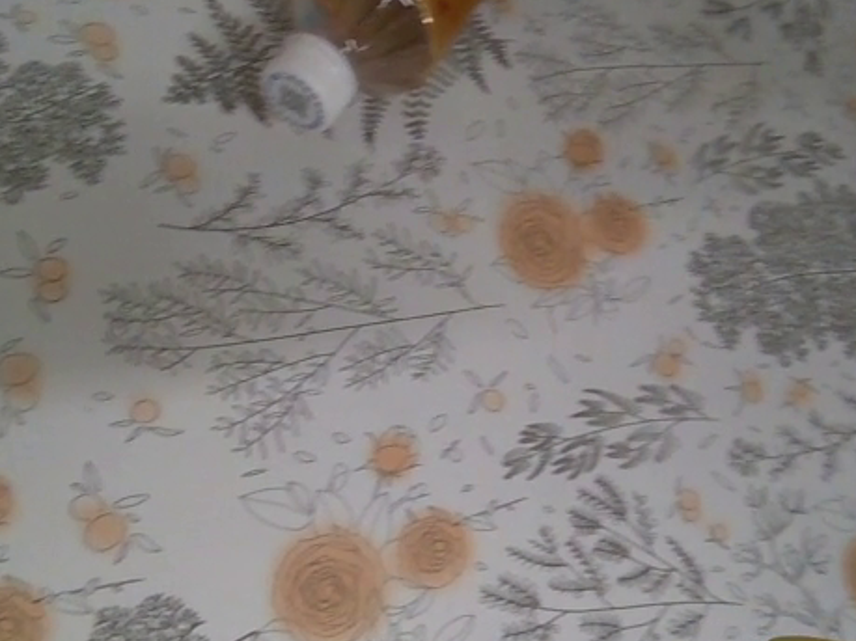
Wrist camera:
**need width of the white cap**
Roughly 2.9 cm.

